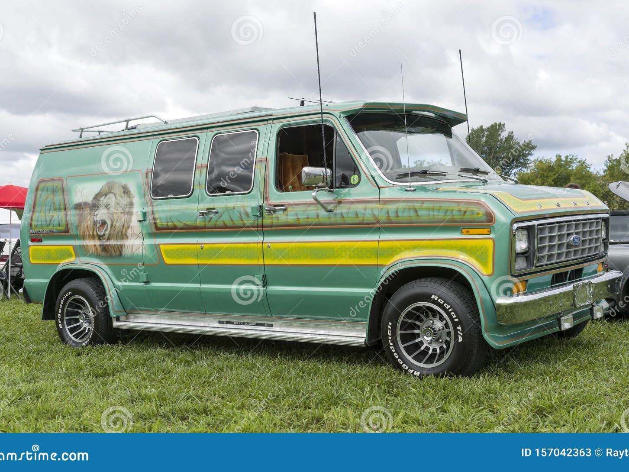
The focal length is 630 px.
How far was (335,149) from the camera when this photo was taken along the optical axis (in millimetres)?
5622

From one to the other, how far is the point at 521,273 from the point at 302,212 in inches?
76.0

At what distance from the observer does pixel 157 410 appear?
4.56 meters

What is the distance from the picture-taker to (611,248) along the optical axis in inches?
299

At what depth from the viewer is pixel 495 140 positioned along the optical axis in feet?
210

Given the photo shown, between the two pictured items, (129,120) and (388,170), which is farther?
(129,120)

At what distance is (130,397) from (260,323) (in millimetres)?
1470

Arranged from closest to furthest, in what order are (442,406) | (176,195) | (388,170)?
1. (442,406)
2. (388,170)
3. (176,195)

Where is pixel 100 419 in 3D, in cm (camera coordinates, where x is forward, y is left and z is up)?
(440, 150, -129)

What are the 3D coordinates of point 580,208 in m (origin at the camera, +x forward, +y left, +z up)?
(5.56, -2.35, 0.25)

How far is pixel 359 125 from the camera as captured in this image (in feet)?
18.3

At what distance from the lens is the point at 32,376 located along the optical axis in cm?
572

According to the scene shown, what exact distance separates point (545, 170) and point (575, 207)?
46.9 meters

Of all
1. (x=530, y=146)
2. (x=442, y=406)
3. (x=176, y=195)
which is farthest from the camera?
(x=530, y=146)

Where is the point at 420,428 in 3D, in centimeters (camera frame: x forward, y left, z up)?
(405, -68, -124)

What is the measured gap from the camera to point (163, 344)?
7.25m

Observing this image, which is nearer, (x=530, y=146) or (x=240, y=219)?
(x=240, y=219)

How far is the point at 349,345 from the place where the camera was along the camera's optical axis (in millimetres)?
5966

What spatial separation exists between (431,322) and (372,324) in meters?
0.52

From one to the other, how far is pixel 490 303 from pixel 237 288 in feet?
8.06

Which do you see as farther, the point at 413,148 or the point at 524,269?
the point at 413,148

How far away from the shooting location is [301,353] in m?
6.36

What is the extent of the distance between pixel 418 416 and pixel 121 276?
400cm
